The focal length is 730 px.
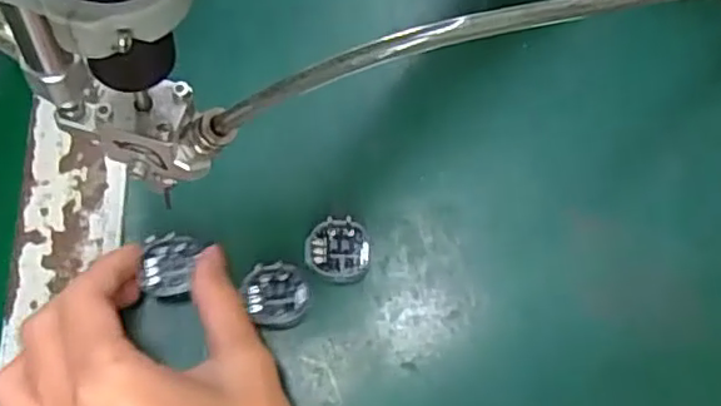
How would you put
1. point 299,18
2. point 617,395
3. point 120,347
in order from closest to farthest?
1. point 120,347
2. point 617,395
3. point 299,18

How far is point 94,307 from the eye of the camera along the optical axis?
0.27 meters

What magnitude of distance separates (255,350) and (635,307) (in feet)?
0.54

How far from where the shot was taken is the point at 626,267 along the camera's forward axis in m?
0.33

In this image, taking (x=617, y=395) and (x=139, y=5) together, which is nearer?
(x=139, y=5)

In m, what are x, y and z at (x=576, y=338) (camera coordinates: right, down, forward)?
(0.094, 0.059, 0.317)

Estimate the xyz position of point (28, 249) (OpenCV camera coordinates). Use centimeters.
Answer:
(-15.0, 2.1, 33.1)

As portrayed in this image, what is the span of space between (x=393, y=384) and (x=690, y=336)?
5.09 inches

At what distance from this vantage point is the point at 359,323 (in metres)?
0.32

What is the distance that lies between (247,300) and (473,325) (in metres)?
0.10

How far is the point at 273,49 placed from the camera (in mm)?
365

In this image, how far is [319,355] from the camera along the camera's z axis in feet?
1.02

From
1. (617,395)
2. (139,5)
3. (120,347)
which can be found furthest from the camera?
(617,395)

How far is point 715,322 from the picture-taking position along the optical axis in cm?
31.5

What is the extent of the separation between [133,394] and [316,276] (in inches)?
3.98

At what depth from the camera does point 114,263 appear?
0.30 m

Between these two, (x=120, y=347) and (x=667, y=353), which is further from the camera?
(x=667, y=353)

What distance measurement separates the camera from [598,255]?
0.33 m

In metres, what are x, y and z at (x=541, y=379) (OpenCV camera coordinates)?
(0.077, 0.075, 0.312)

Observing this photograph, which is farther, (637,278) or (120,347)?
(637,278)

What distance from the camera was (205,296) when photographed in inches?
11.69

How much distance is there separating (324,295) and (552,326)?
10.0 cm

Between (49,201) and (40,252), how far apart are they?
0.02 meters
